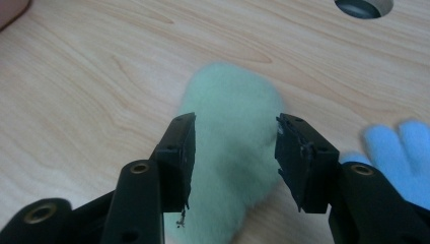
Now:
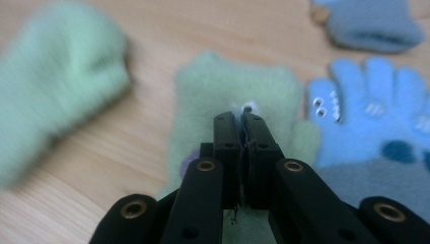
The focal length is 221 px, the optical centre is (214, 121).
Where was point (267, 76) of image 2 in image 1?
moved
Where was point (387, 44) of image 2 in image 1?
out of view
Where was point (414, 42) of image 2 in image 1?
out of view
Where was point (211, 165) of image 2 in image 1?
on the gripper
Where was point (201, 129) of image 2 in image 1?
moved
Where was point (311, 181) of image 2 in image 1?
on the gripper
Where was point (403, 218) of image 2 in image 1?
on the gripper
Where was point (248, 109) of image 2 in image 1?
moved
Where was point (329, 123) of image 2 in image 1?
moved
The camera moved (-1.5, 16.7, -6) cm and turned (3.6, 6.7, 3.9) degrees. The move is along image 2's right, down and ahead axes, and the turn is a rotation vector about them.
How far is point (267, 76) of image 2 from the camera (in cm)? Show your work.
Same point in image 1: it moved, so can't triangulate
Depth ≈ 10.5 cm
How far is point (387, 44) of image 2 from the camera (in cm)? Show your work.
Same point in image 1: out of view, so can't triangulate
Depth ≈ 15.0 cm
